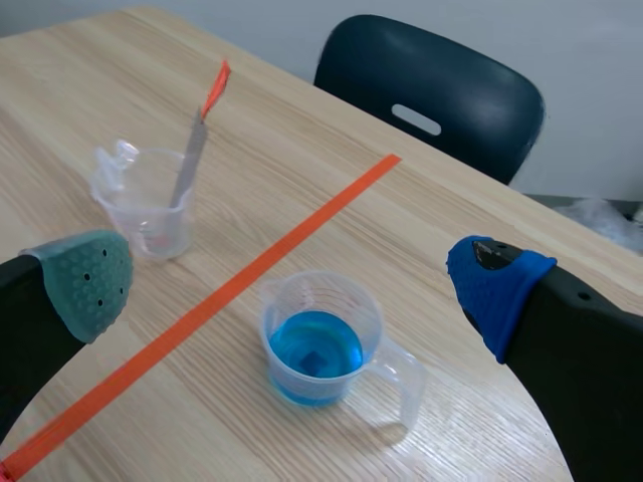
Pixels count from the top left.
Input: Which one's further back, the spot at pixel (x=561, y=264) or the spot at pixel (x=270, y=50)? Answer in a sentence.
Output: As for the spot at pixel (x=561, y=264) and the spot at pixel (x=270, y=50), the farther away is the spot at pixel (x=270, y=50).
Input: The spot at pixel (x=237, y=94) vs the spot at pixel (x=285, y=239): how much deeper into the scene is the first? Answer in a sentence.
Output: The spot at pixel (x=237, y=94) is farther from the camera than the spot at pixel (x=285, y=239) by 183 mm.
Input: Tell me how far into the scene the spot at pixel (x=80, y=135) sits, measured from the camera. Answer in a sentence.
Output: In this image, the depth of the spot at pixel (x=80, y=135) is roughly 530 mm.
